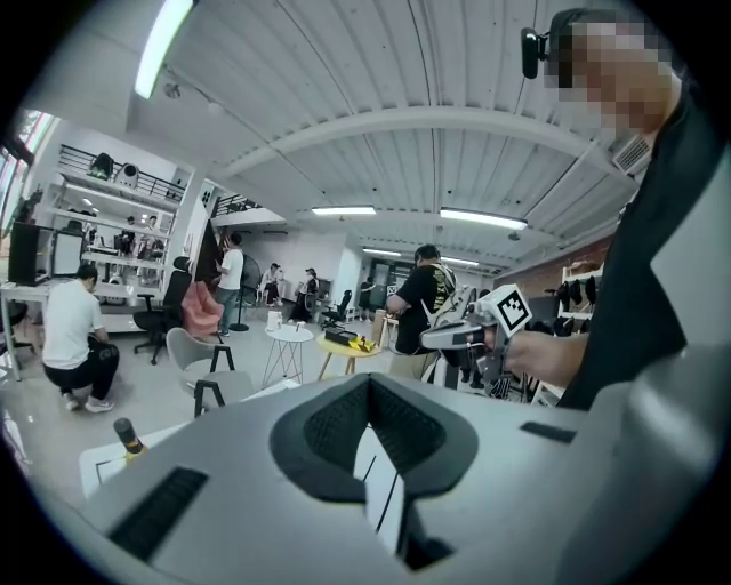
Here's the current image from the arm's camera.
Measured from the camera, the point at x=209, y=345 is 0.98 m away.
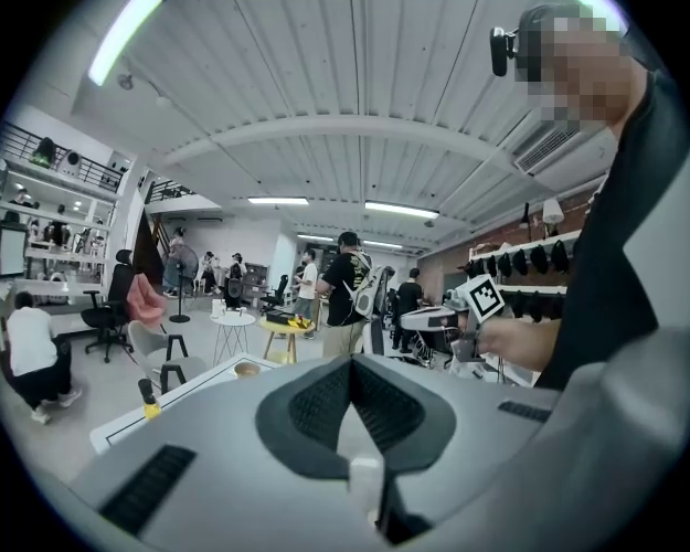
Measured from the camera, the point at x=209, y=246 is 4.27 m away.
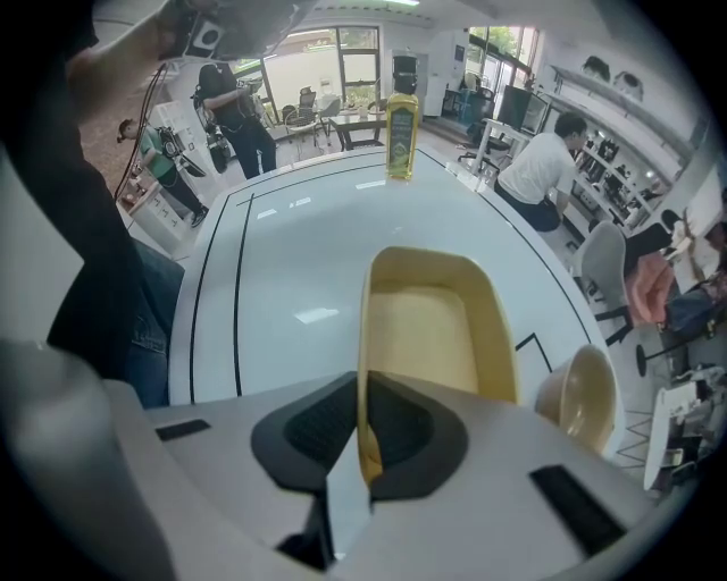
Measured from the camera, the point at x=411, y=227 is 0.23 m away.
